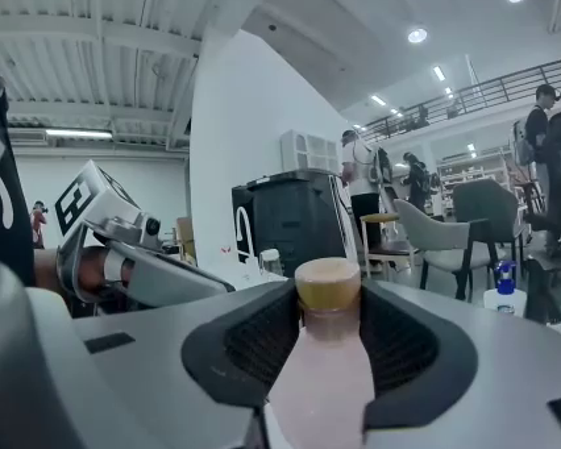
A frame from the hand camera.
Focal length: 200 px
In the real scene, point 350,70 and point 236,148 are separated by 5.0 m, point to point.
The z-distance from the camera to point 236,148 is 2.3 m.
The distance separating point 248,306 and point 415,103 is roughly 7.0 m.
Measured from the camera, the farther of point 415,103 and point 286,136 is point 415,103.
Of the pair point 350,70 and point 311,148, the one farther out is point 350,70.
Point 320,245 is at a depth of 1.3 m.
